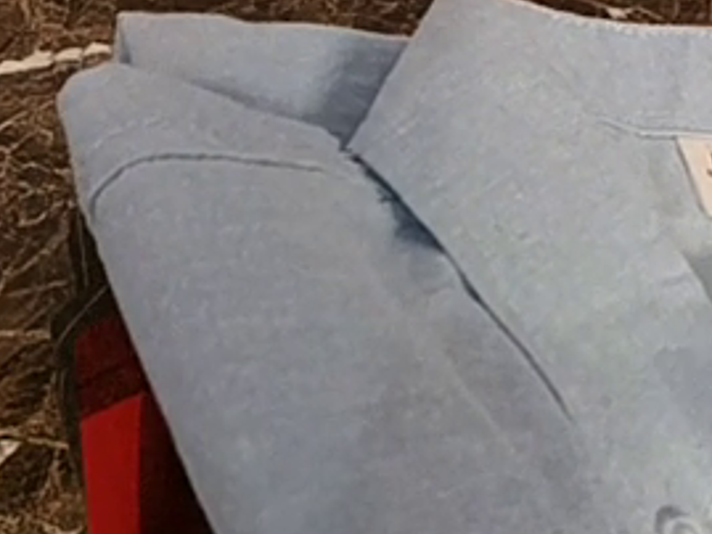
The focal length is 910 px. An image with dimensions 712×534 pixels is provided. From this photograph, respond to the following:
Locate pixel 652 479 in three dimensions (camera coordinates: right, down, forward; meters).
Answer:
(0.048, 0.034, 0.138)

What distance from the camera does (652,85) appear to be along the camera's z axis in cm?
17.3

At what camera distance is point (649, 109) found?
171 mm

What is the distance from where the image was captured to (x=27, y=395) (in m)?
0.241

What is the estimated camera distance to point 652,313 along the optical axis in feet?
0.493

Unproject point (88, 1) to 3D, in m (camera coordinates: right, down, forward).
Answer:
(-0.088, -0.088, 0.283)

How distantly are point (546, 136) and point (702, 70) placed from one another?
48 mm

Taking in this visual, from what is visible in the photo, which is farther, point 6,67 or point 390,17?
point 390,17

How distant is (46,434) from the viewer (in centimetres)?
23.9

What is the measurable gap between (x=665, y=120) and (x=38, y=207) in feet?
0.583

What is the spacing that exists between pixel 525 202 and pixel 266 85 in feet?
0.161

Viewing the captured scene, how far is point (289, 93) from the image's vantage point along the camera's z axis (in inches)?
6.16

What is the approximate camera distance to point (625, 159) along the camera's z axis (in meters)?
0.164

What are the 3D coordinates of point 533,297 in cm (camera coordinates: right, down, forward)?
(2.8, 0.5, 14.4)

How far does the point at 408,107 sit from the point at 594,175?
3.5cm

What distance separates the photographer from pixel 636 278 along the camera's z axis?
0.499 feet

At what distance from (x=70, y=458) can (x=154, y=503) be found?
8.5cm

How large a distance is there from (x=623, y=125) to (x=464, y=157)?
0.039m

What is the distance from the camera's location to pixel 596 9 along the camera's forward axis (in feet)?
1.095
